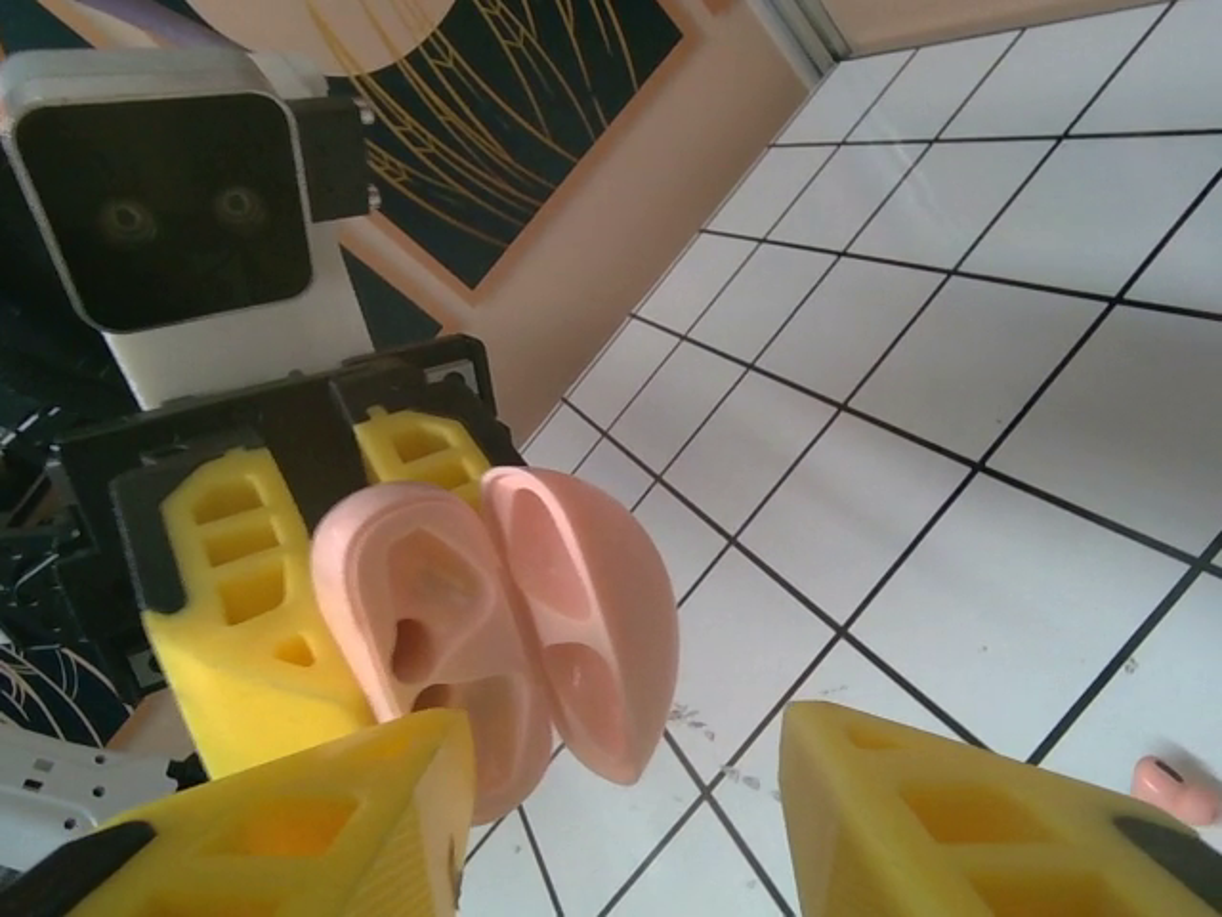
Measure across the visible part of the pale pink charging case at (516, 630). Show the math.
True span ~ 4.5 cm
Opposite edges: (356, 674), (671, 588)
Span in pixels = sqrt((671 - 356)**2 + (674 - 588)**2) = 327 px
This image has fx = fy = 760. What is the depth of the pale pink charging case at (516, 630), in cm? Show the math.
Depth = focal length * true span / span in pixels = 760 * 4.5 / 327 = 10.5 cm
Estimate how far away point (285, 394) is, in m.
0.155
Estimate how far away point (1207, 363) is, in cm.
30.2
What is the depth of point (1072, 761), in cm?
25.9
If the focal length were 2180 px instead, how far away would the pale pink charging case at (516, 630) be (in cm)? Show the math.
Depth = focal length * true span / span in pixels = 2180 * 4.5 / 327 = 30.0 cm
